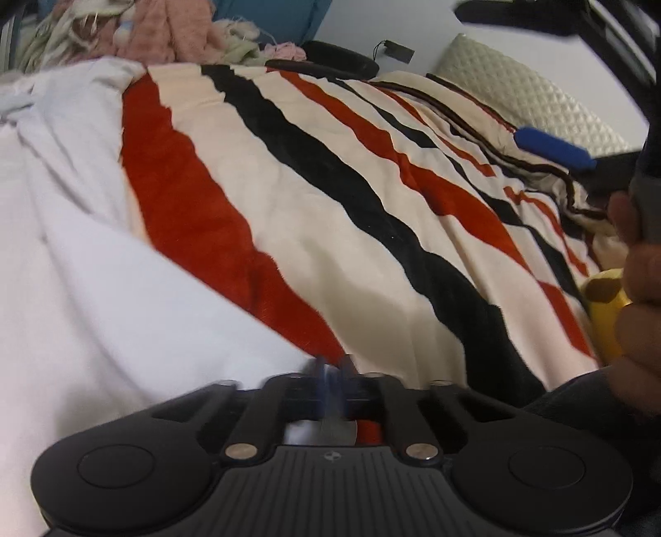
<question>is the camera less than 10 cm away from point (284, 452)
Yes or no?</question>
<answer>Yes</answer>
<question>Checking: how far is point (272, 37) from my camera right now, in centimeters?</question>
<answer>144.4 cm or so.</answer>
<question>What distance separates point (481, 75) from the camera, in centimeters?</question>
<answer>111.5 cm or so.</answer>
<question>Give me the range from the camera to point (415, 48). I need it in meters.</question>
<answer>1.318 m from the camera.</answer>
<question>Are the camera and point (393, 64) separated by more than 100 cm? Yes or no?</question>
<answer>Yes</answer>
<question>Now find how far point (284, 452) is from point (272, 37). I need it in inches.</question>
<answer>Around 84.9 in, point to point.</answer>
